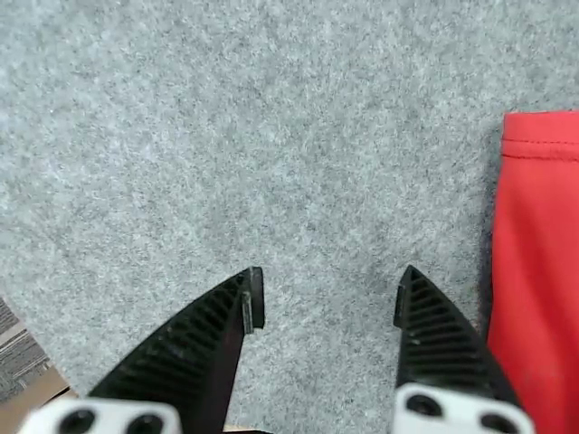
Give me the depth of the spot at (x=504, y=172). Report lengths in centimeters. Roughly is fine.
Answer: approximately 19 centimeters
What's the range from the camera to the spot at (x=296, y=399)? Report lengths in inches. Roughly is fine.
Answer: approximately 9 inches
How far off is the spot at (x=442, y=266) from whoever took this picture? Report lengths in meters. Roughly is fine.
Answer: approximately 0.21 meters
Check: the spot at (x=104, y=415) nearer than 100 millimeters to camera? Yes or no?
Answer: yes
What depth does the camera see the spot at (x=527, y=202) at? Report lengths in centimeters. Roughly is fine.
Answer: approximately 18 centimeters
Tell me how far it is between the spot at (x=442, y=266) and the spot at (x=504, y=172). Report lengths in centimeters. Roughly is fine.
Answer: approximately 5 centimeters
